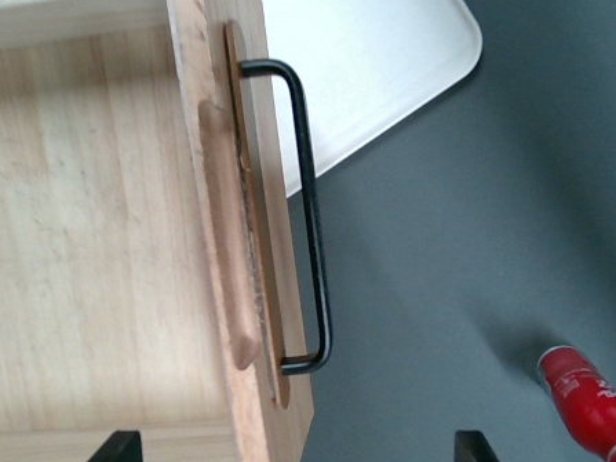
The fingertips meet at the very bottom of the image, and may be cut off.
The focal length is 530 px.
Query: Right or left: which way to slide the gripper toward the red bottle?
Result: Right
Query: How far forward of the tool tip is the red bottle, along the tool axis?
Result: 24.6 centimetres
